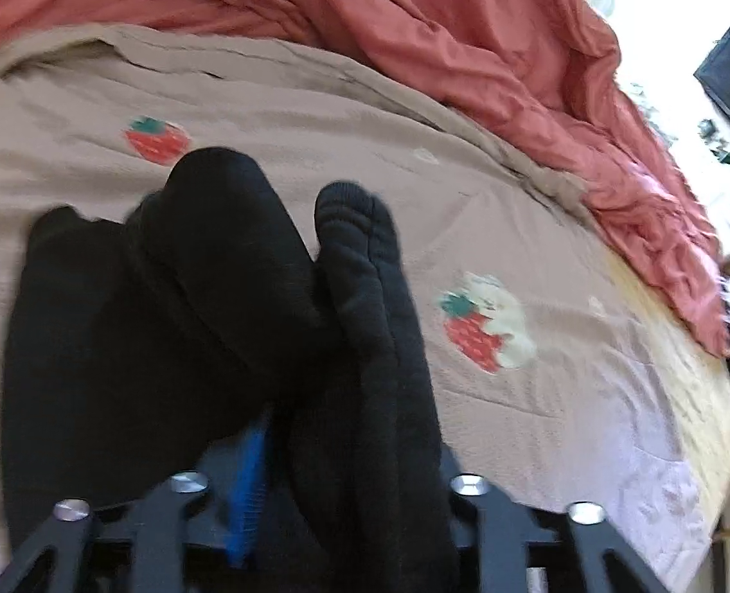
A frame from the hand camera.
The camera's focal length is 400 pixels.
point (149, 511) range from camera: 6.2 centimetres
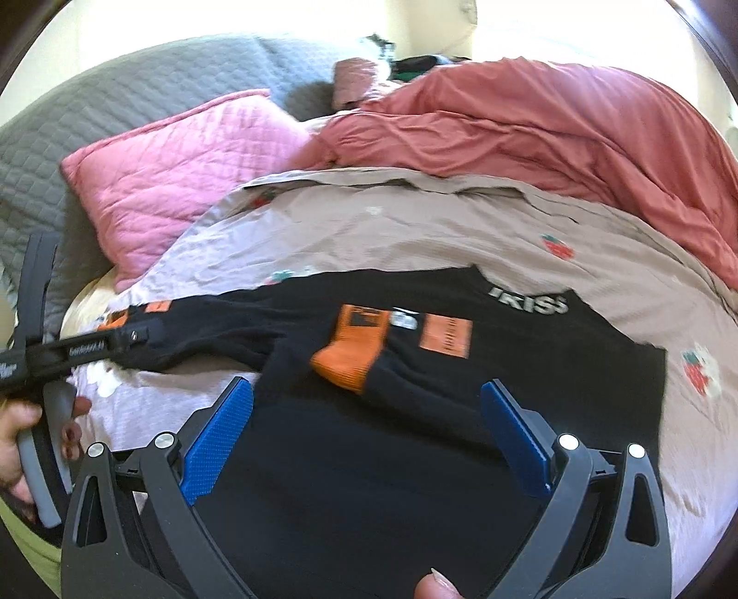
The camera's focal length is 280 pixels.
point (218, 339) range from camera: 24.5 centimetres
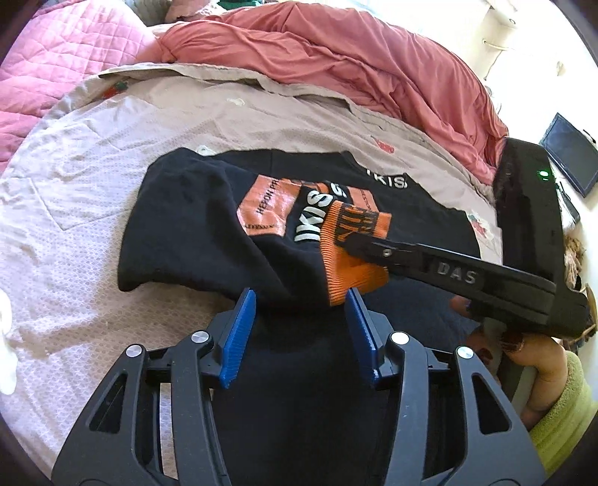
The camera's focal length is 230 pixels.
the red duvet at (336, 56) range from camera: 46.4 centimetres
